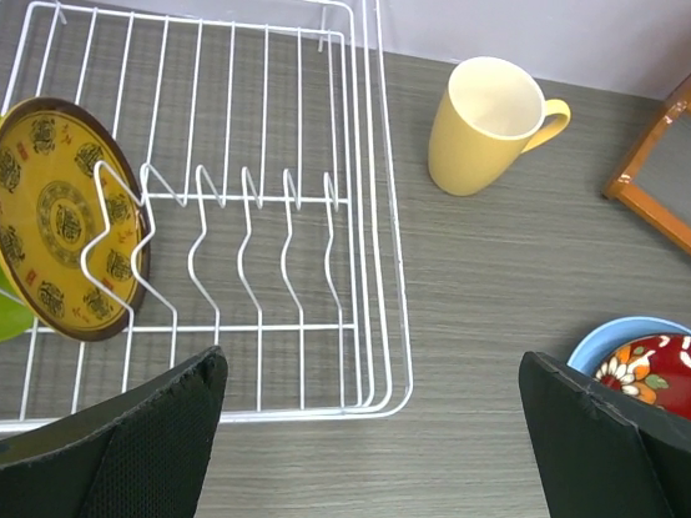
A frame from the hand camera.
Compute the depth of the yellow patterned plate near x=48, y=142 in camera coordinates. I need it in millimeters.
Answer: 295mm
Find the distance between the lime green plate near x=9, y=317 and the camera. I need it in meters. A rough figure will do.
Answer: 0.30m
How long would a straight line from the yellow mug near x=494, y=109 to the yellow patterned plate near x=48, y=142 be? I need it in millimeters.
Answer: 330mm
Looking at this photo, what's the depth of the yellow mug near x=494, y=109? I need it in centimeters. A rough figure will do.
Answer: 42cm
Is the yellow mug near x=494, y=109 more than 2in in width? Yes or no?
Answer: yes
